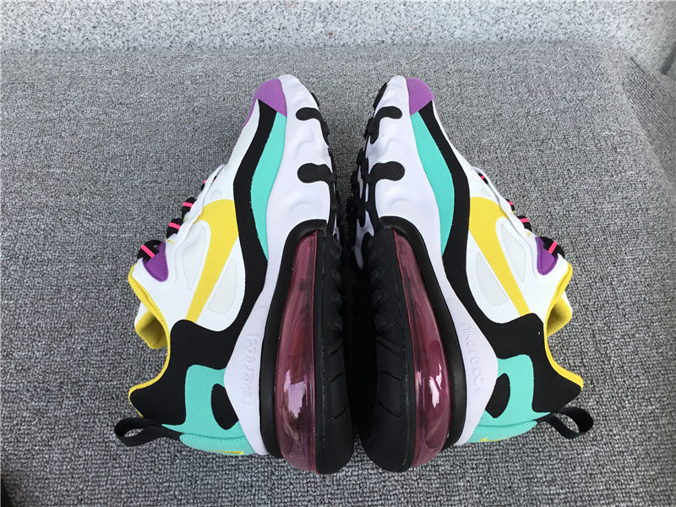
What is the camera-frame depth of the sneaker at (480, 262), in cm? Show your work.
Edges: (401, 75), (448, 448)
Real size across the view ≈ 25.3 cm
Apparent size = √((448 - 401)² + (448 - 75)²) = 376 px
Focal length ≈ 600 px
Distance = focal length · real size / apparent size = 600 · 25.3 / 376 = 40.4 cm
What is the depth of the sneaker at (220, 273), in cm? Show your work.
Edges: (267, 80), (232, 454)
Real size across the view ≈ 25.1 cm
Apparent size = √((267 - 232)² + (454 - 80)²) = 376 px
Distance = focal length · real size / apparent size = 600 · 25.1 / 376 = 40.1 cm
